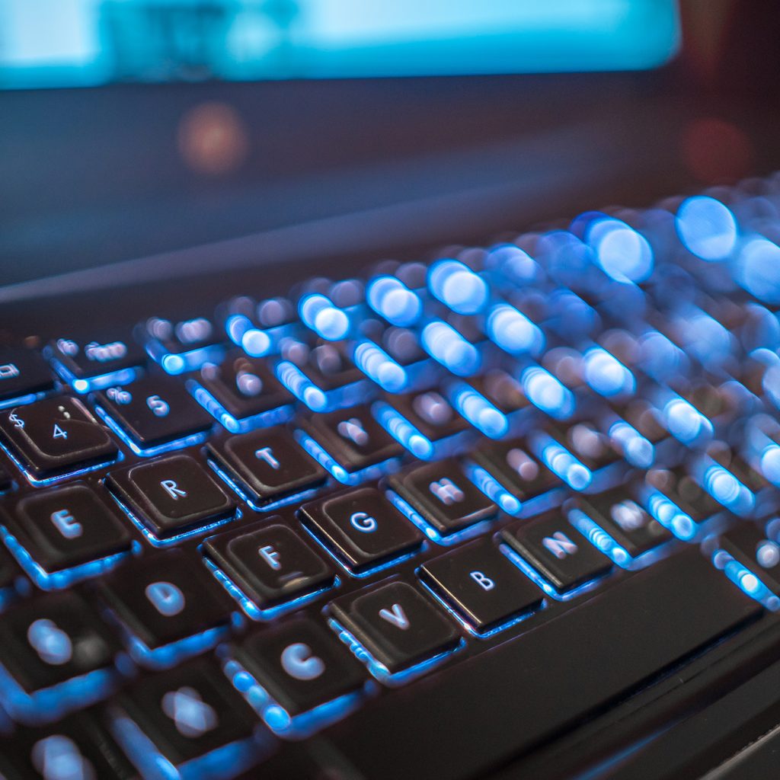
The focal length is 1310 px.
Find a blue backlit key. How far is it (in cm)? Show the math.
Location: (165, 608)
Endpoints: (103, 580), (223, 632)
Span in the image = √((223 - 103)² + (632 - 580)²) = 131 px
Physical span ≈ 1.5 cm
Depth = focal length × physical span / span in the image = 1310 × 1.5 / 131 = 15.0 cm
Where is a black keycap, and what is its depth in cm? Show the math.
Location: (187, 717)
Endpoints: (116, 708), (256, 720)
Span in the image = √((256 - 116)² + (720 - 708)²) = 141 px
Physical span ≈ 1.6 cm
Depth = focal length × physical span / span in the image = 1310 × 1.6 / 141 = 14.9 cm
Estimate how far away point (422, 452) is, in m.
0.194
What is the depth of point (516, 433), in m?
0.203
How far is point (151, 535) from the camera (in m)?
0.163
